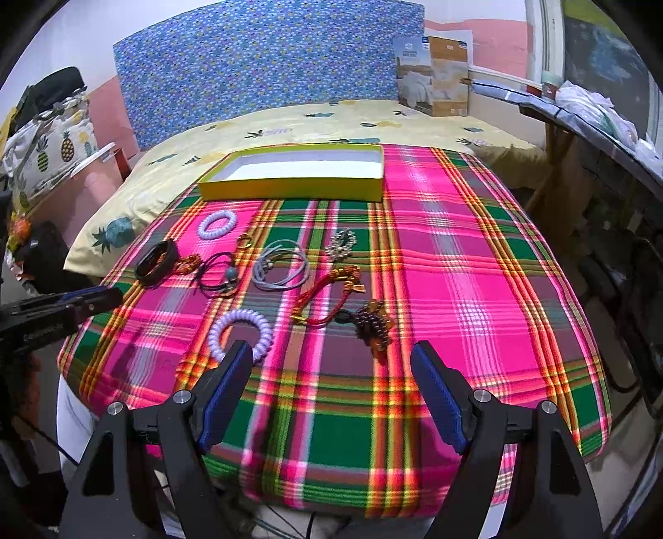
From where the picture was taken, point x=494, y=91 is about 433 millimeters away.
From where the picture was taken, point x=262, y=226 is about 276 millimeters away.
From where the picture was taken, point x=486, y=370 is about 145 millimeters away.
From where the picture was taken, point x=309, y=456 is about 116 millimeters away.
